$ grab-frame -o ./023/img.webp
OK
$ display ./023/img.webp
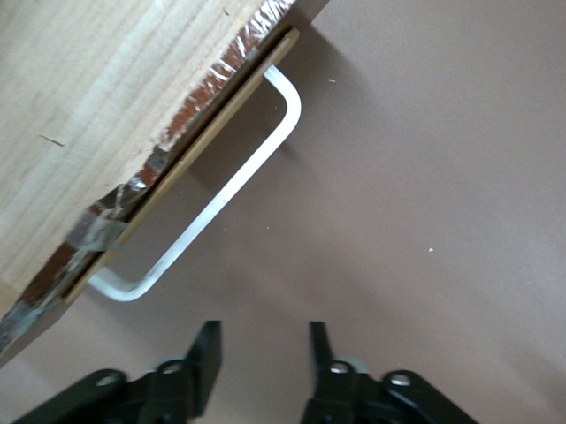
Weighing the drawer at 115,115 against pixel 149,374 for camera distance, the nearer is pixel 149,374.
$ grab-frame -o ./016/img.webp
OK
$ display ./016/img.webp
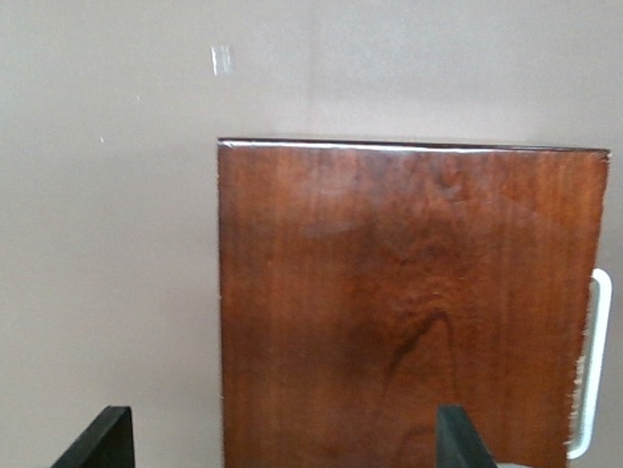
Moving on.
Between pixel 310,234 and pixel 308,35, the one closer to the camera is pixel 310,234.
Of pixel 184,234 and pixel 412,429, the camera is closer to pixel 412,429.
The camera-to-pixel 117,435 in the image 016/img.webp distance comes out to 14.2cm.
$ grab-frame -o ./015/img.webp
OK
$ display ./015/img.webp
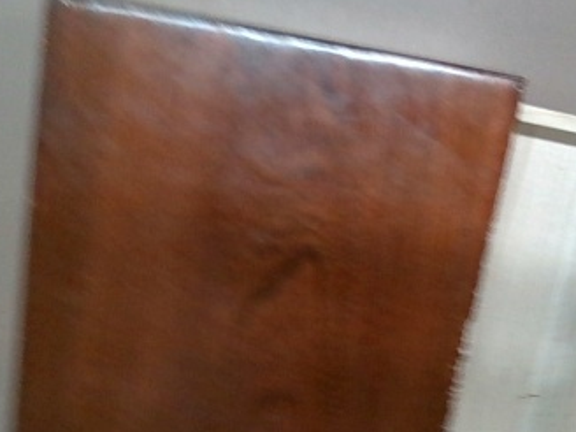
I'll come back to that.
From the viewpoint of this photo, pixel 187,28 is 36.8cm away.
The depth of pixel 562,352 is 47.5cm.
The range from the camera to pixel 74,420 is 41.6cm.
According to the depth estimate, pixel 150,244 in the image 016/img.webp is 59.7cm from the camera.
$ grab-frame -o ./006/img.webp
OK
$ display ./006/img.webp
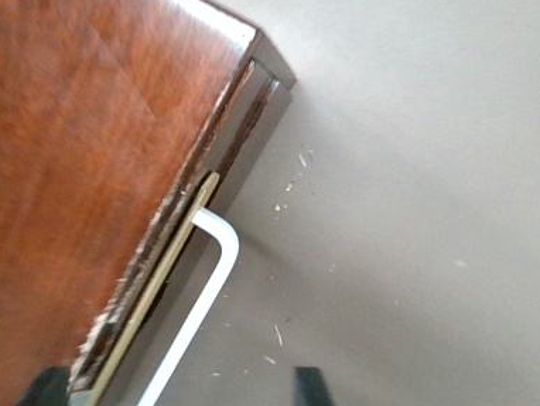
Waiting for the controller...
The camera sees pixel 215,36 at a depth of 21.7cm.
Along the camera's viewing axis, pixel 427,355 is 43.7cm out.
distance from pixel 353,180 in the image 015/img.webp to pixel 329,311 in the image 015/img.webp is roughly 7.7cm
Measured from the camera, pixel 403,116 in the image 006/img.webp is 41.6cm away.
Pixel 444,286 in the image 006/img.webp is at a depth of 42.9cm.
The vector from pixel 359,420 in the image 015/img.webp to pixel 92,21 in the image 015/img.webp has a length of 26.6cm.
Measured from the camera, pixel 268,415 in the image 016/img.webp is 38.7cm away.
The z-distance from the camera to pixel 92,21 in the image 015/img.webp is 37.2cm.
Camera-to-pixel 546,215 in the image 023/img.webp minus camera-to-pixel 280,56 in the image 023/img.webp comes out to 14.5cm.
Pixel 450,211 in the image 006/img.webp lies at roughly 42.2cm from the camera.
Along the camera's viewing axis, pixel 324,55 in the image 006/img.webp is 41.7cm out.
